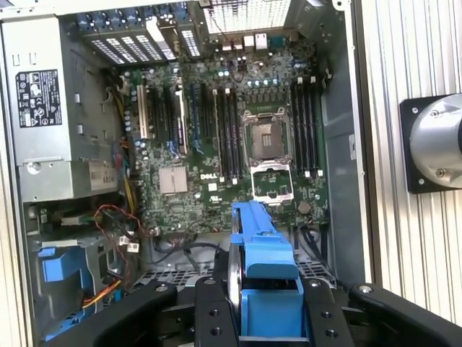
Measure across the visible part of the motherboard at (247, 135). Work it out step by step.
Physical size ≈ 31.5 cm
Opposite edges: (130, 144), (322, 130)
Size in the image = √((322 − 130)² + (144 − 130)²) = 193 px
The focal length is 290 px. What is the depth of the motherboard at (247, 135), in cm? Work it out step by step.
Depth = focal length × physical size ÷ size in the image = 290 × 31.5 ÷ 193 = 47.3 cm
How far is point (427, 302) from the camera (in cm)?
48.9
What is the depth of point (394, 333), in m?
0.098
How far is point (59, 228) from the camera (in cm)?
37.5
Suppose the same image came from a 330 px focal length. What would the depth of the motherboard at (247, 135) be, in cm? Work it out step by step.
Depth = focal length × physical size ÷ size in the image = 330 × 31.5 ÷ 193 = 53.9 cm
